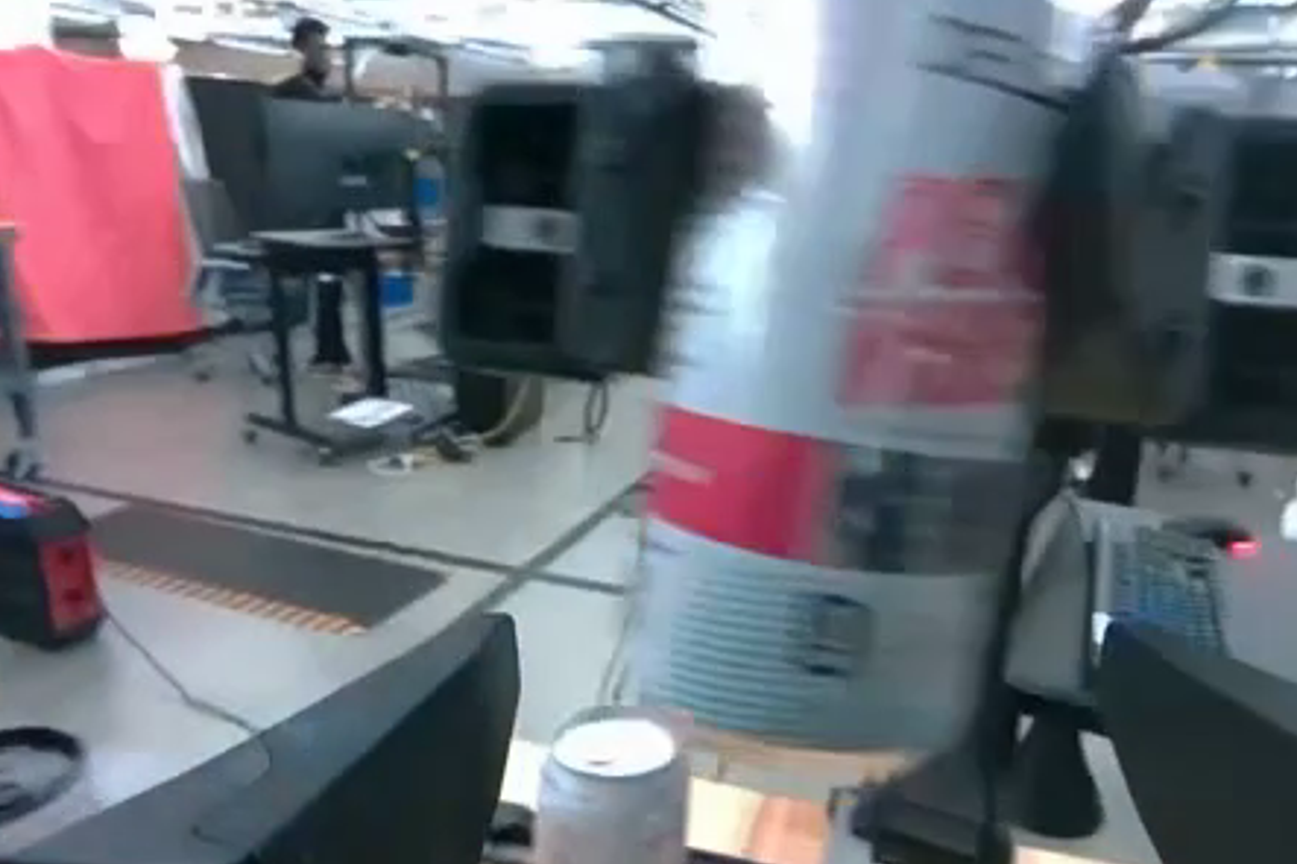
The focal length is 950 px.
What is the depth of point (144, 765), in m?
2.147
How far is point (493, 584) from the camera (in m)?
3.137
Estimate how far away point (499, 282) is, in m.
0.205
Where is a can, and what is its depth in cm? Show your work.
Position in the image: (616, 774)
Endpoints: (537, 858), (686, 858)
Size in pixels = 686 - 537 = 149 px
Actual size: about 6.2 cm
Depth = focal length * actual size / size in pixels = 950 * 6.2 / 149 = 39.5 cm
